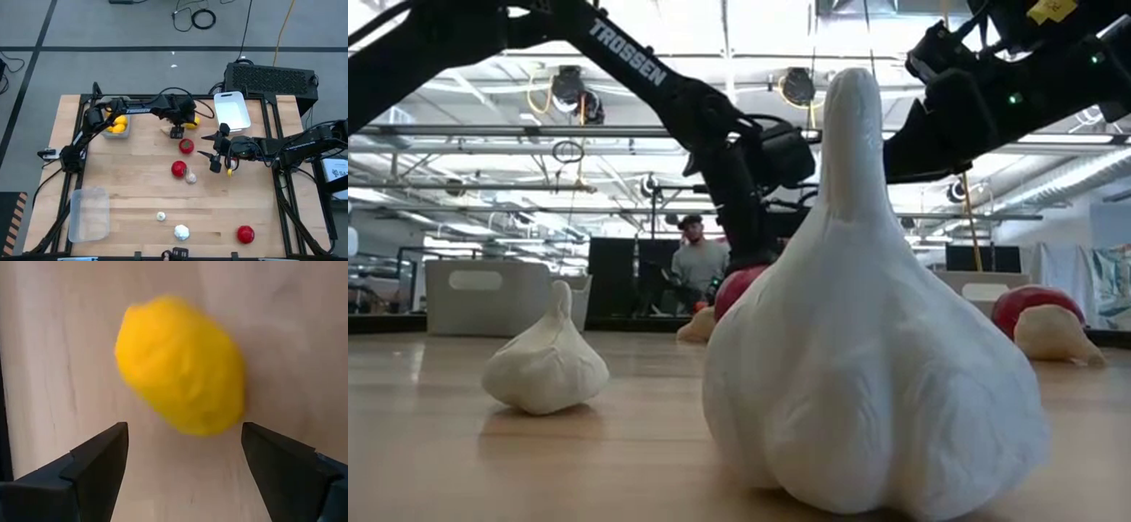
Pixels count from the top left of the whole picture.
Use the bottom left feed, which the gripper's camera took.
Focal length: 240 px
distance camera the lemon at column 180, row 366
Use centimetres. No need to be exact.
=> 9 centimetres
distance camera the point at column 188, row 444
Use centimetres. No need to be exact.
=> 13 centimetres
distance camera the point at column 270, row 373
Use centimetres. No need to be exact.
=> 12 centimetres
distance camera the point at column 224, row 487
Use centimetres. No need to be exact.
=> 12 centimetres
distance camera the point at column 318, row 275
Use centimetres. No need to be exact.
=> 11 centimetres
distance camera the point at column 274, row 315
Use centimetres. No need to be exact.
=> 12 centimetres
